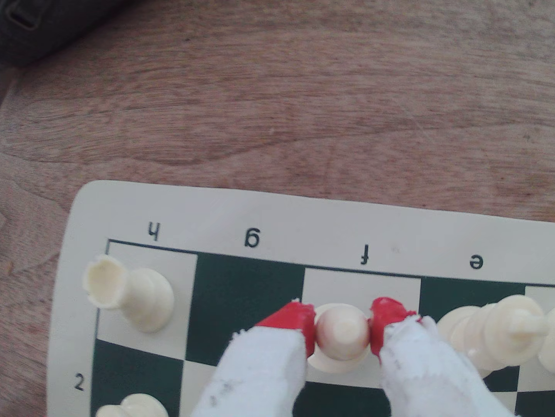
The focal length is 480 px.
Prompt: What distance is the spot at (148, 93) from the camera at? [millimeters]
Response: Depth: 184 millimeters.

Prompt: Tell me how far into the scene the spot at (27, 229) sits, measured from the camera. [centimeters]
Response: That's 17.5 centimeters.

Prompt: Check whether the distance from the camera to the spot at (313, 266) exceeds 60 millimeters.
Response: Yes

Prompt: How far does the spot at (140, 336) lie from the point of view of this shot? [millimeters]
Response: The camera is 153 millimeters from the spot at (140, 336).

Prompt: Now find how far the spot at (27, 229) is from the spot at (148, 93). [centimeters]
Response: Just about 7.9 centimeters.

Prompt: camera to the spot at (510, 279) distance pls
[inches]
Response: Roughly 5.5 inches from the viewpoint.

